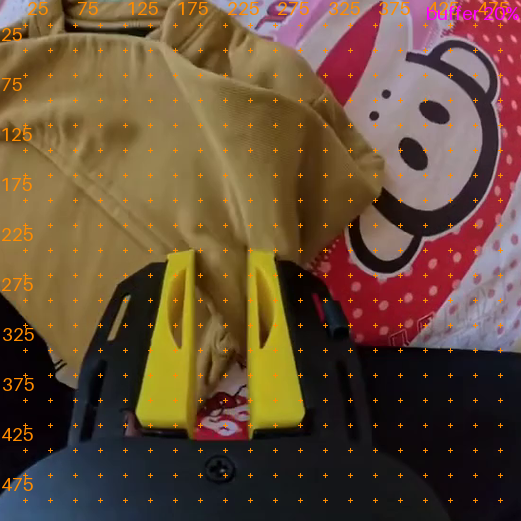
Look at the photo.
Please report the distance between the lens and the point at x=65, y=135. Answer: roughly 186 millimetres
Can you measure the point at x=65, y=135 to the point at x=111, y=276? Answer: roughly 141 millimetres
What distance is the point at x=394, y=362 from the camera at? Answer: roughly 183 millimetres
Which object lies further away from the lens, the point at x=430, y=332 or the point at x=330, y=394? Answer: the point at x=430, y=332
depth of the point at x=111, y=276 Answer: roughly 209 millimetres
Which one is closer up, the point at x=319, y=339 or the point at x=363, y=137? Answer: the point at x=319, y=339
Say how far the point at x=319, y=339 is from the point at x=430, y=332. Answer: roughly 181 millimetres
